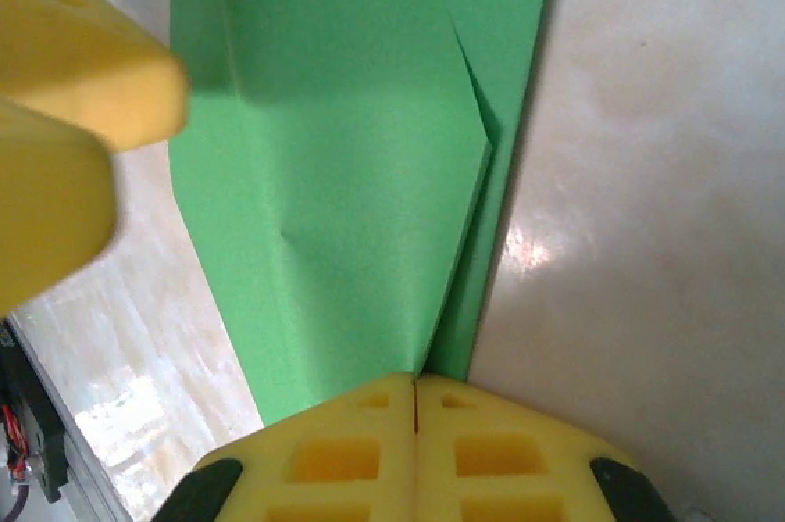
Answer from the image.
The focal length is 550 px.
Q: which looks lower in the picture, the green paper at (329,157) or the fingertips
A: The fingertips.
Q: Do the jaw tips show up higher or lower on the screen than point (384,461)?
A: Higher.
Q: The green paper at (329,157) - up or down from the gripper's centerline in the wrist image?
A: Up.
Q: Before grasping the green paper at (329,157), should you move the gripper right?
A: No.
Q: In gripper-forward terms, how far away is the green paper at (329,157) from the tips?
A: 1.7 centimetres.
